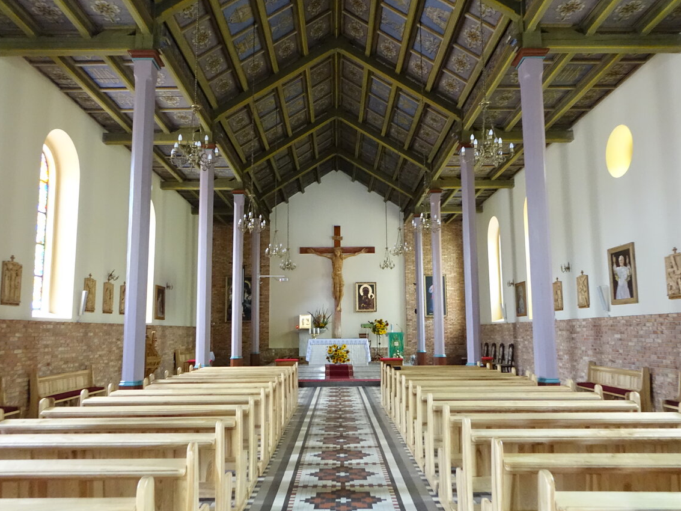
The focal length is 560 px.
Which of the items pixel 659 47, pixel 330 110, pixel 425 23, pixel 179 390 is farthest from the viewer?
pixel 330 110

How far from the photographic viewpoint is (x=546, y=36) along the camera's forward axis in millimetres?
7857

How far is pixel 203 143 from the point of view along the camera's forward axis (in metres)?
11.1

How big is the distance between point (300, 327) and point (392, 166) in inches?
252

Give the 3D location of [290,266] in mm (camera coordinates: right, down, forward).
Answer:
(-1421, 316, 15809)

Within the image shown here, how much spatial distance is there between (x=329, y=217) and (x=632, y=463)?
18221mm

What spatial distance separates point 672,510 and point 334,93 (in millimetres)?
13771

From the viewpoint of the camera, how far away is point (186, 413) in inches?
183

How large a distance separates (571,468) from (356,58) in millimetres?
10518

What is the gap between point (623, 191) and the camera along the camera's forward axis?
980 cm

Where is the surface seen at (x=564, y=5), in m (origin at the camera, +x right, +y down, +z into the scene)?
(2.99, -3.35, 7.46)

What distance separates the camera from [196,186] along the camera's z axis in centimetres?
1504

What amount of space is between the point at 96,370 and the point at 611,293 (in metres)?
10.1

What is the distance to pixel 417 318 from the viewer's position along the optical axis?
1805 cm

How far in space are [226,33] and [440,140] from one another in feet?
20.0

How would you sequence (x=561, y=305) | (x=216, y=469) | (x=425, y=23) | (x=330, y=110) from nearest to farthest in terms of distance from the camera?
(x=216, y=469) < (x=425, y=23) < (x=561, y=305) < (x=330, y=110)

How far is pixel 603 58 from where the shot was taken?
8.88m

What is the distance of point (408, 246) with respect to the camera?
15486mm

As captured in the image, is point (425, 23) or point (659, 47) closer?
point (659, 47)

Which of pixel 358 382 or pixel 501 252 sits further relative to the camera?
pixel 501 252

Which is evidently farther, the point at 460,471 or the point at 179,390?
the point at 179,390

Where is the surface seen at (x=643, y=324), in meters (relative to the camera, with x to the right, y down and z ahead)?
(4.92, 1.13, 9.08)

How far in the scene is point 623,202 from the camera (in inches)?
386
